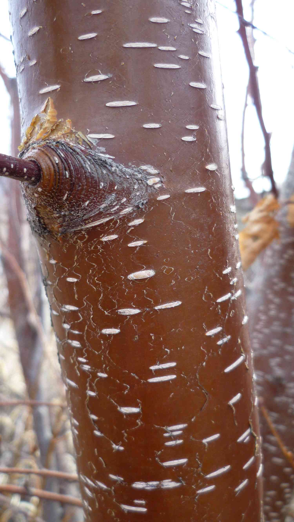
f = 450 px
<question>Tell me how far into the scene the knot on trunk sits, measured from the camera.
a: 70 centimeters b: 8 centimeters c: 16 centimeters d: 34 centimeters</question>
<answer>c</answer>
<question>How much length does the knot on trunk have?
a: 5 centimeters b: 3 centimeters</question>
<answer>a</answer>
